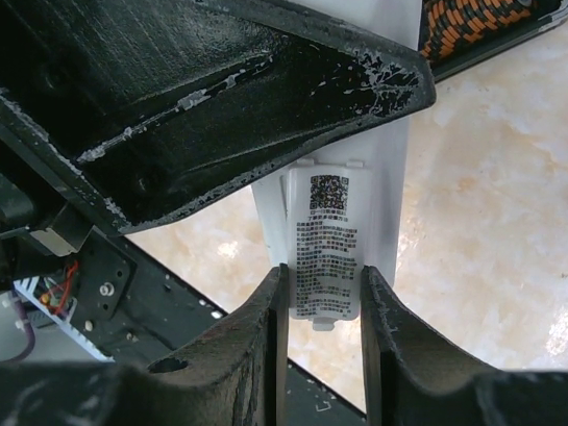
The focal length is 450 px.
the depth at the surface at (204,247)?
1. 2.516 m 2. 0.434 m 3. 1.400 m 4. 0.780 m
2. 0.434 m
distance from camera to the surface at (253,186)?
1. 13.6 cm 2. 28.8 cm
1. 13.6 cm
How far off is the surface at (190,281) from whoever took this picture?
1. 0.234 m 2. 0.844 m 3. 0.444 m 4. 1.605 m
3. 0.444 m
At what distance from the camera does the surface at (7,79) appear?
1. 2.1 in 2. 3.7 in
2. 3.7 in
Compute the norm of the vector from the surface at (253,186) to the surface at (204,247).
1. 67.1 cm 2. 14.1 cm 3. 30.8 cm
3. 30.8 cm
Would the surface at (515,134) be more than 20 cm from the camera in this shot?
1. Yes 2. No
1. Yes
